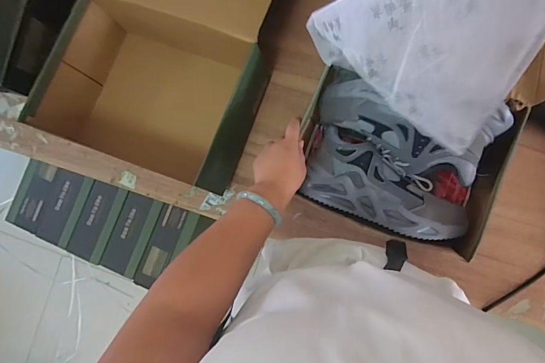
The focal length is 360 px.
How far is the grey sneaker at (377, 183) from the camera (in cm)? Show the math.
Opposite edges: (308, 156), (466, 223)
Physical span parallel to the image plane: about 28.0 cm
Span in the image = sqrt((466 - 308)^2 + (223 - 156)^2) = 172 px
Depth = focal length * physical span / span in the image = 360 * 28.0 / 172 = 58.6 cm
